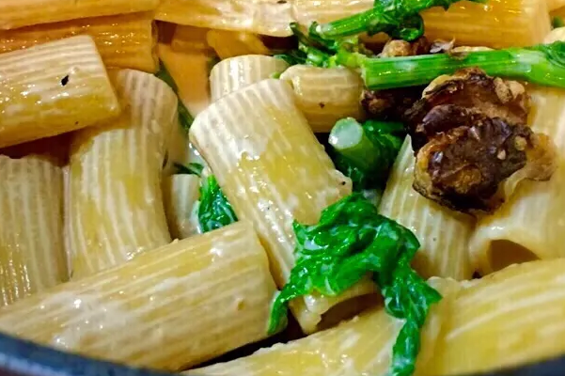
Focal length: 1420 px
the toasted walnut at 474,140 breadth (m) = 0.020
